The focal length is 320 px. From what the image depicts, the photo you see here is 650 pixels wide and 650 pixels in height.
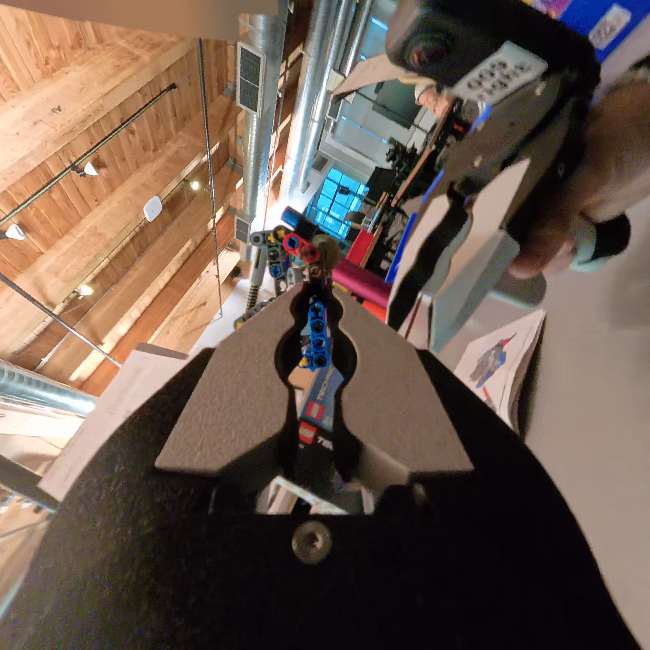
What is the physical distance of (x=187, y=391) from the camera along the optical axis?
0.081 m

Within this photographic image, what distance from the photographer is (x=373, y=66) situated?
3.645 feet

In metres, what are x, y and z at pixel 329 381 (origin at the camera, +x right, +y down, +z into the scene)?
(0.005, 0.075, 0.424)

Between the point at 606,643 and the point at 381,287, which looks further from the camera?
the point at 381,287

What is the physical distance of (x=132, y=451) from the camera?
0.067 m

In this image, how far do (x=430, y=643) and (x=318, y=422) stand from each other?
0.352 metres

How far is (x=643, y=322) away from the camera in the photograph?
210 mm

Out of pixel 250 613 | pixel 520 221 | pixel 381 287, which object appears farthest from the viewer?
pixel 381 287

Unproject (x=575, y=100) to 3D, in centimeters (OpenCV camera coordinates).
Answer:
(11.6, -10.4, 15.1)

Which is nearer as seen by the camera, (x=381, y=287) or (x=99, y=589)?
(x=99, y=589)

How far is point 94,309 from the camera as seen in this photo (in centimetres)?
411.7

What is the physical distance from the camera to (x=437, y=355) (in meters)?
0.467

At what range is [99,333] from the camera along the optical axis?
160.25 inches

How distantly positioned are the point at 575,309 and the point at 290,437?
290 millimetres

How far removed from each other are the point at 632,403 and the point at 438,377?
18.3cm

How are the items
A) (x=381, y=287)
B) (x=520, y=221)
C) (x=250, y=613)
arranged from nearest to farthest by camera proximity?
(x=250, y=613) → (x=520, y=221) → (x=381, y=287)

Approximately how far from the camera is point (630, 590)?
0.497 feet

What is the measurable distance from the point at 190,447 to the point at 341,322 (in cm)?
5.9

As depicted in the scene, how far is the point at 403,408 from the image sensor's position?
79 mm

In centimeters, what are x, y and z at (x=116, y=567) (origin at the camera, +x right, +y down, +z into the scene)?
(-3.1, 3.6, 4.7)

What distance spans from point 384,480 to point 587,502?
193 mm

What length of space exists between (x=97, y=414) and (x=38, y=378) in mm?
3001
